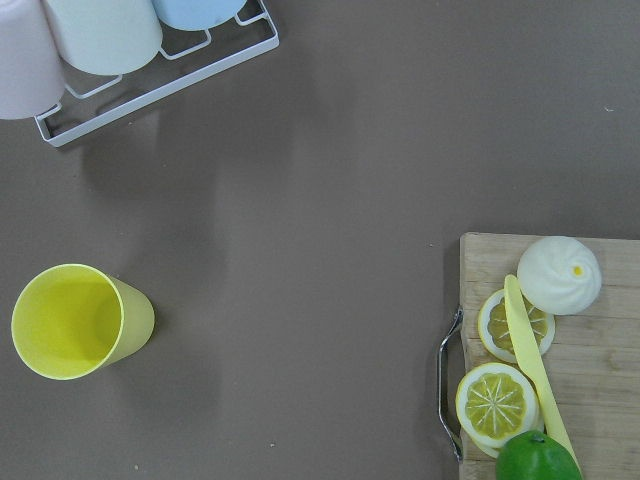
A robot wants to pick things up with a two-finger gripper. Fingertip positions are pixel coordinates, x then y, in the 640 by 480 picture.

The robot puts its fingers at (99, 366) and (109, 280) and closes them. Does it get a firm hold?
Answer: No

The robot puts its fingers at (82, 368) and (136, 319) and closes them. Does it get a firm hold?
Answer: No

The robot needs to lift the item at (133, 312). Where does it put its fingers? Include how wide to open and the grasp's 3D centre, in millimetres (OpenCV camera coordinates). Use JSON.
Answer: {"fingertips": [[82, 386], [95, 259]], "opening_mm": 90, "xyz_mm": [-166, 57, 334]}

